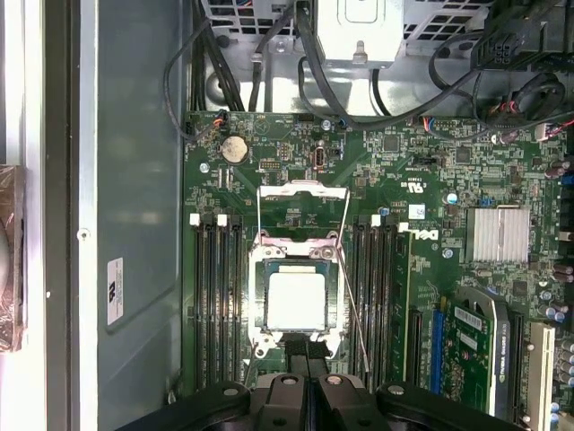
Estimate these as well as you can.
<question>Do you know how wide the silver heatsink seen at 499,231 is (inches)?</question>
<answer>1.9</answer>
